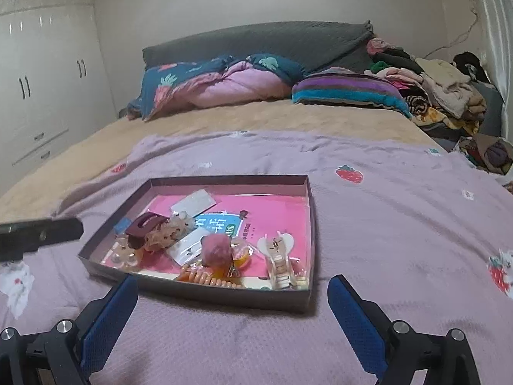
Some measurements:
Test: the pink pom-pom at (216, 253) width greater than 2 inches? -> No
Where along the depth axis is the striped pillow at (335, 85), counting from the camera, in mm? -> It's roughly 956 millimeters from the lens.
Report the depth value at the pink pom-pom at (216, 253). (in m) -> Estimated at 0.241 meters.
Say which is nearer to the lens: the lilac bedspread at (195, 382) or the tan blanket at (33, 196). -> That's the lilac bedspread.
